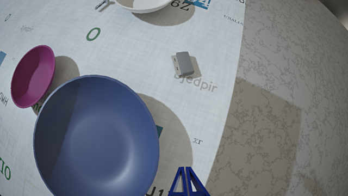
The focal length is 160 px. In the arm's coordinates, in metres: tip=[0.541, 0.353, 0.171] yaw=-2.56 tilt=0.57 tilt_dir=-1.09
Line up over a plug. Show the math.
Plug: at (182, 63)
Where the gripper would land: (173, 157)
Gap right in the image ≈ 0.011 m
Gap up in the image ≈ 0.122 m
Image right, in the arm's axes = (cos(yaw), sin(yaw)) = (cos(-2.56), sin(-2.56)) = (-0.836, -0.549)
Image up, in the arm's axes = (-sin(yaw), cos(yaw)) = (0.549, -0.836)
Move = gap right × image right + gap up × image up = 0.011 × (-0.836, -0.549) + 0.122 × (0.549, -0.836) = (0.058, -0.108) m
Target = tip + move = (0.541, 0.353) + (0.058, -0.108) = (0.599, 0.245) m
Distance to move = √(0.058² + (-0.108)²) = 0.123 m
Lined up before moving (within 0.02 m)? 0.123 ≥ 0.02, so no
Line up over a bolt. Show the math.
Bolt: at (101, 4)
Where the gripper would land: (173, 157)
Gap right in the image ≈ -0.138 m
Gap up in the image ≈ 0.256 m
Image right, in the arm's axes = (cos(yaw), sin(yaw)) = (cos(-2.56), sin(-2.56)) = (-0.836, -0.549)
Image up, in the arm's axes = (-sin(yaw), cos(yaw)) = (0.549, -0.836)
Move = gap right × image right + gap up × image up = -0.138 × (-0.836, -0.549) + 0.256 × (0.549, -0.836) = (0.256, -0.138) m
Target = tip + move = (0.541, 0.353) + (0.256, -0.138) = (0.797, 0.215) m
Distance to move = √(0.256² + (-0.138)²) = 0.291 m
Lined up before moving (within 0.02 m)? 0.291 ≥ 0.02, so no
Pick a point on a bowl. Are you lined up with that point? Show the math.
Bowl: at (96, 140)
Where the gripper would land: (173, 157)
Gap right in the image ≈ -0.100 m
Gap up in the image ≈ 0.018 m
Image right, in the arm's axes = (cos(yaw), sin(yaw)) = (cos(-2.56), sin(-2.56)) = (-0.836, -0.549)
Image up, in the arm's axes = (-sin(yaw), cos(yaw)) = (0.549, -0.836)
Move = gap right × image right + gap up × image up = -0.100 × (-0.836, -0.549) + 0.018 × (0.549, -0.836) = (0.093, 0.040) m
Target = tip + move = (0.541, 0.353) + (0.093, 0.040) = (0.634, 0.393) m
Distance to move = √(0.093² + 0.040²) = 0.101 m
Lined up (within 0.02 m)? 0.101 ≥ 0.02, so no
